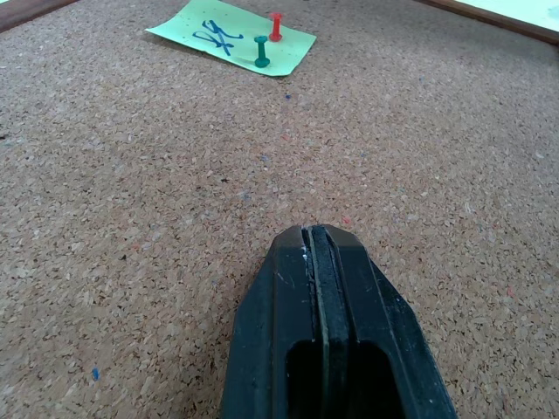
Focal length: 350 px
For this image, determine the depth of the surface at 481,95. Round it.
About 0.18 m
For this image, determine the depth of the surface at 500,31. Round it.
About 0.24 m
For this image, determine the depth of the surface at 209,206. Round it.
About 0.11 m
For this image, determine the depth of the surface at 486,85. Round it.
About 0.19 m
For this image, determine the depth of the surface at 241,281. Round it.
About 0.10 m
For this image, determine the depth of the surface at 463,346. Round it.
About 0.09 m
